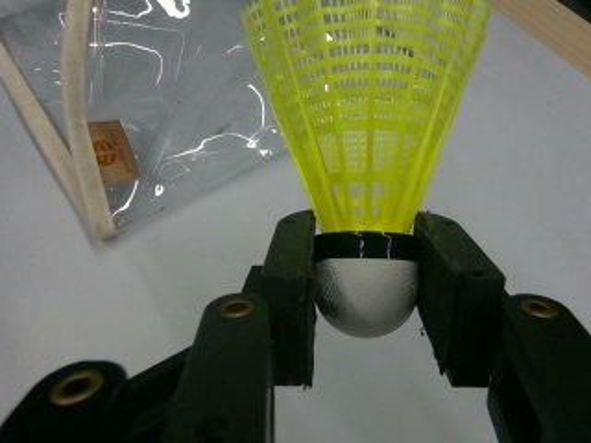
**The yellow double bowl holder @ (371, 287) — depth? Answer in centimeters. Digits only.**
No yellow double bowl holder in this image

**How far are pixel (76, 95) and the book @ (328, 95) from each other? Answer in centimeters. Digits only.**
Can't see any book

**Between pixel (108, 159) and pixel (457, 338), which is nearer the lens?**
pixel (457, 338)

**How far away does pixel (473, 222) sit from the point where this was shot? Answer in centimeters. Digits only.**
22.6

**Where in the image do you see a shuttlecock, and how far from the camera (in centimeters)?**
(366, 139), 7.6 cm

